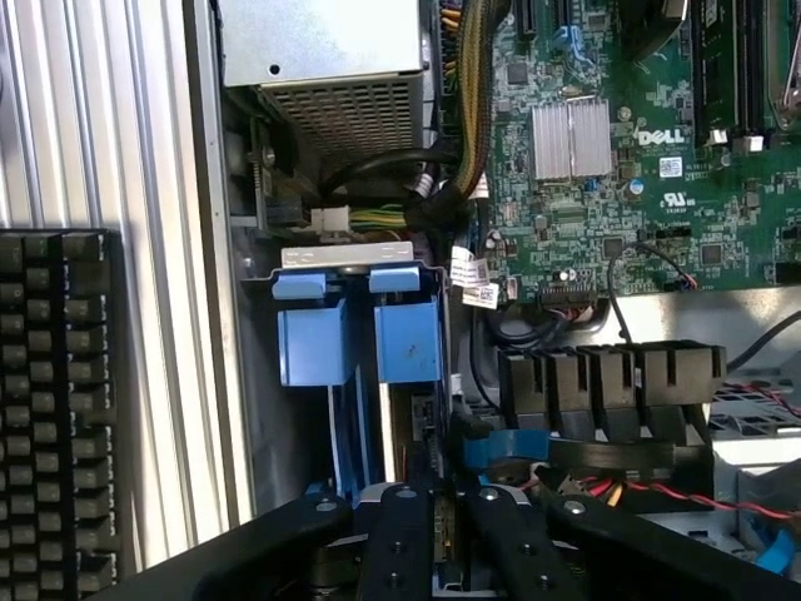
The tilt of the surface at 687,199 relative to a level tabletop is 2°.
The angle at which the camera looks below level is 84°.
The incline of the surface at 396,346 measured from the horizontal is 2°.
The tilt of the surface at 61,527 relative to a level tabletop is 7°.
